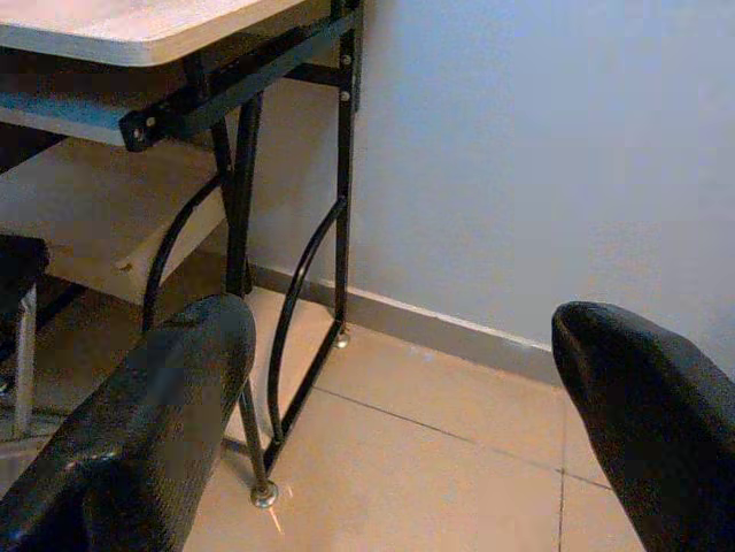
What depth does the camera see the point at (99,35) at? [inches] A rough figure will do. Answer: Approx. 10 inches.
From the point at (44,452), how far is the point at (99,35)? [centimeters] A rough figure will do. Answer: Approx. 28 centimeters.
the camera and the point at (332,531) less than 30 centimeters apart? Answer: Nope.
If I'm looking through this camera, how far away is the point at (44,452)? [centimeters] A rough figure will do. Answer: Approx. 6 centimeters.
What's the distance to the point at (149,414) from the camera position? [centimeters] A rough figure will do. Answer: Approx. 6 centimeters.
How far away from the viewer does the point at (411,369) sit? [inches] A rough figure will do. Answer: Approx. 38 inches.
